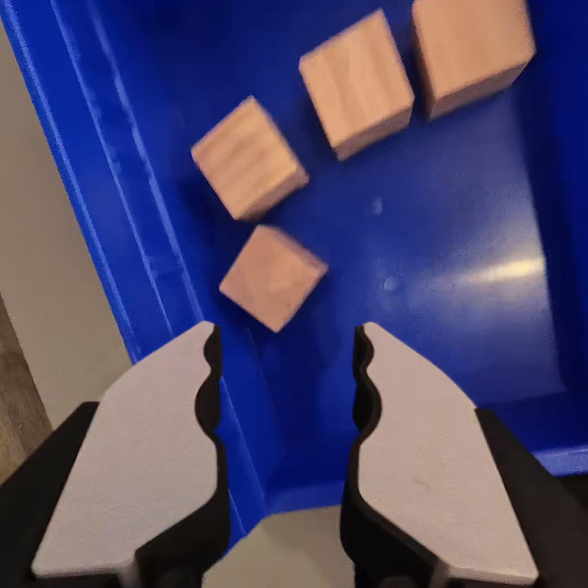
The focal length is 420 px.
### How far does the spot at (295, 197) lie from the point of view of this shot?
Around 25.1 cm.

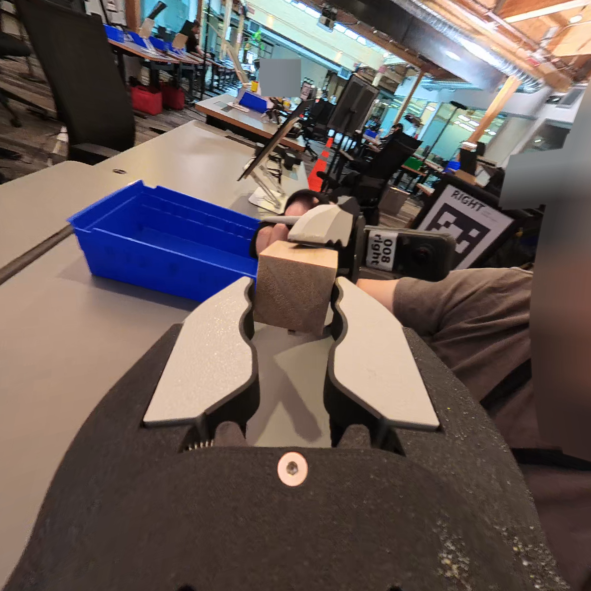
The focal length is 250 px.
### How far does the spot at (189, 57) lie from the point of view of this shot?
Around 441.5 cm.

